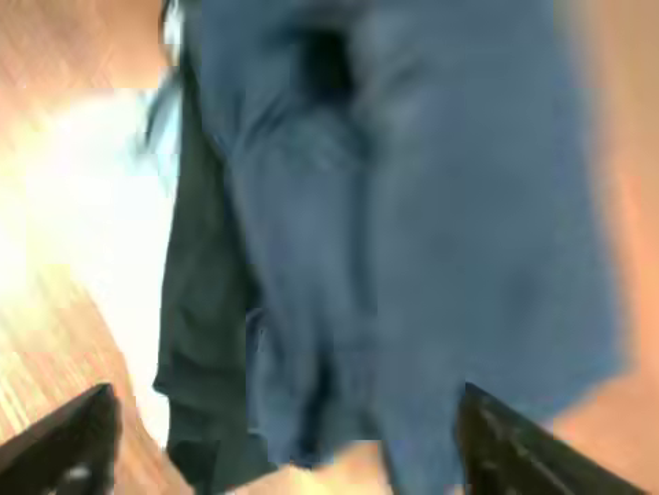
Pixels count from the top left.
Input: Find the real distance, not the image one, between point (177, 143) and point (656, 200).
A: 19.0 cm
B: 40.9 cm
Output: B
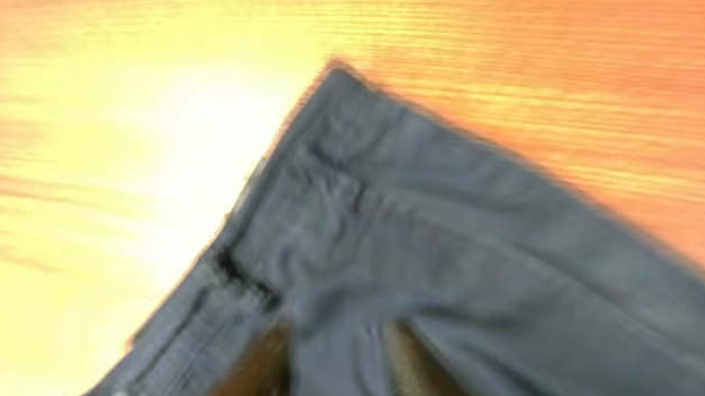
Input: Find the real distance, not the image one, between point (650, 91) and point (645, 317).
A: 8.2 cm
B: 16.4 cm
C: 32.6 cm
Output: A
